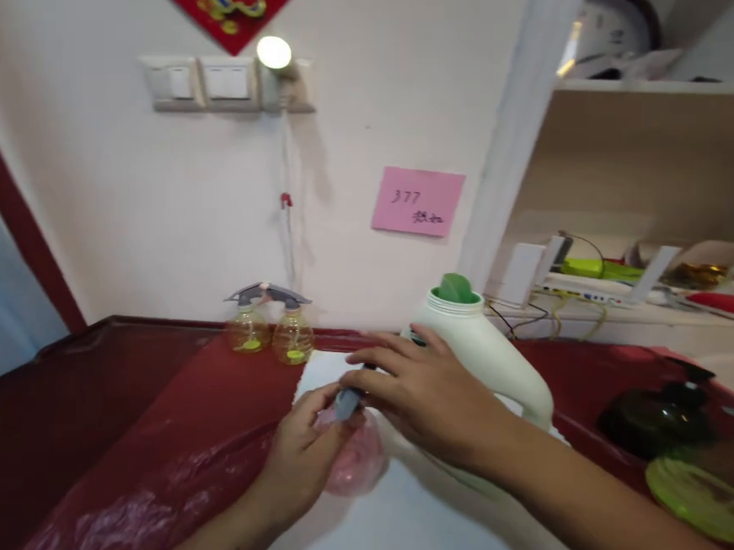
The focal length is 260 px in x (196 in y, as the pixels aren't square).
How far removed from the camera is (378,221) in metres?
0.487

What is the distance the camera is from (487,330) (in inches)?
11.47

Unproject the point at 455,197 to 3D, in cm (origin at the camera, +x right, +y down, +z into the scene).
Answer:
(15.2, -18.0, 47.5)

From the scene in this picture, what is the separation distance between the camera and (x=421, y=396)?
0.655 ft

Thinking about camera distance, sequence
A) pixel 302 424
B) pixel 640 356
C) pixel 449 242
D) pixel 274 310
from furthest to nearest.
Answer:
pixel 640 356 > pixel 274 310 > pixel 449 242 > pixel 302 424

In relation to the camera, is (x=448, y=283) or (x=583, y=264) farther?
(x=583, y=264)

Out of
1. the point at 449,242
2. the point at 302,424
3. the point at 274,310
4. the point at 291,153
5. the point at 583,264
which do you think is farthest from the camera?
the point at 583,264

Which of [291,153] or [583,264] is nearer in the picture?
[291,153]

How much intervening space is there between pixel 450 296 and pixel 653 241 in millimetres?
1164

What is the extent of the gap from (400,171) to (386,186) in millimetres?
37

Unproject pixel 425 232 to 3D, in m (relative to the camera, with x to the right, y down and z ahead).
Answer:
(0.106, -0.104, 0.501)

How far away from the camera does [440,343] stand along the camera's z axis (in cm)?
26.0

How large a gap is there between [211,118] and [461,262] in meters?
0.541

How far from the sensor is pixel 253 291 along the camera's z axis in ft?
1.608

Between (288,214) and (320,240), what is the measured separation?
8.8 centimetres

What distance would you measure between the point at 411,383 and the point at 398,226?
36.4 cm

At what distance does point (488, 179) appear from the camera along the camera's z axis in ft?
1.515

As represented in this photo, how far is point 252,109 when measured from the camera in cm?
37.9

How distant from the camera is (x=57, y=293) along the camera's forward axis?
1.689 ft

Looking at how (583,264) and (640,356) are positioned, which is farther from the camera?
(583,264)

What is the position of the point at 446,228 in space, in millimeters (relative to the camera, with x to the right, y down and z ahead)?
(142, -113, 499)

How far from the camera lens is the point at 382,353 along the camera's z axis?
24.2cm

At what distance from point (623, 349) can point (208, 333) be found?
36.13 inches
